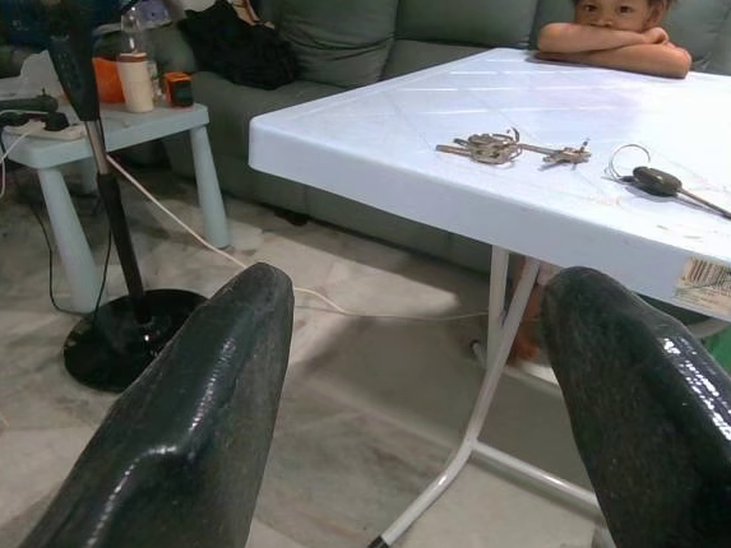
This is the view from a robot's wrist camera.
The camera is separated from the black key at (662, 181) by 384 millimeters.
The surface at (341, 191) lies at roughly 444 millimeters from the camera.
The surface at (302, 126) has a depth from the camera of 469 millimeters.
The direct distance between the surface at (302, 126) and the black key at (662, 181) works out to 302 millimeters.
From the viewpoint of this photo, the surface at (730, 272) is 312 millimeters away.
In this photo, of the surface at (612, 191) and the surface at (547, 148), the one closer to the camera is the surface at (612, 191).
